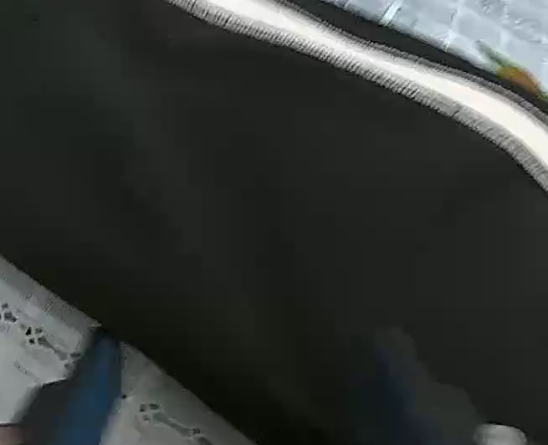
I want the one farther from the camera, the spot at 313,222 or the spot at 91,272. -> spot at 313,222
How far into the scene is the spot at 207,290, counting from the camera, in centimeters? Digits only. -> 14.8
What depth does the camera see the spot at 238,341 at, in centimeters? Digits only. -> 14.4
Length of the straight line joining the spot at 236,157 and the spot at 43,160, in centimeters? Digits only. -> 6.7
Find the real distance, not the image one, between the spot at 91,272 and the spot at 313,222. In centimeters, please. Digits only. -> 7.5
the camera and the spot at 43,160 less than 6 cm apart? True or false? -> false
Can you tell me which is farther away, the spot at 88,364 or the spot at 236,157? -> spot at 236,157
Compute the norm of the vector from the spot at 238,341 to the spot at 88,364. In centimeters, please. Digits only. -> 5.4
